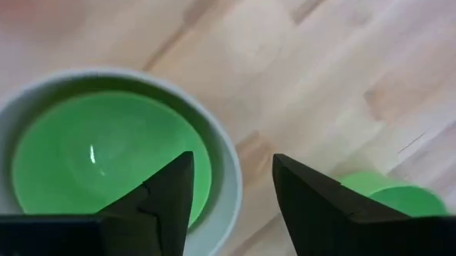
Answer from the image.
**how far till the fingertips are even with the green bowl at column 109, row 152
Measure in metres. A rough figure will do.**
0.08 metres

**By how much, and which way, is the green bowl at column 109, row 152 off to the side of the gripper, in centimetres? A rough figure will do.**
9 centimetres to the left

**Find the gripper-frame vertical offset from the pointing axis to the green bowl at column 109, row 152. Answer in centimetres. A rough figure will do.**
4 centimetres down

